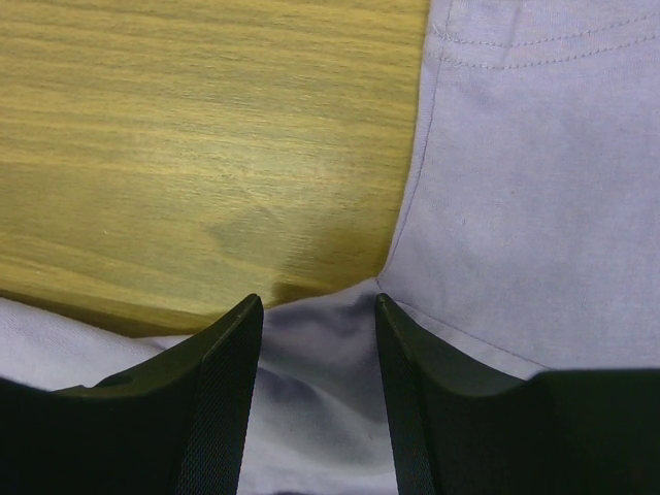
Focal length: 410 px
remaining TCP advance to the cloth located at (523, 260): 9 mm.
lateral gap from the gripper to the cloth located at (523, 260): Right 75 mm.
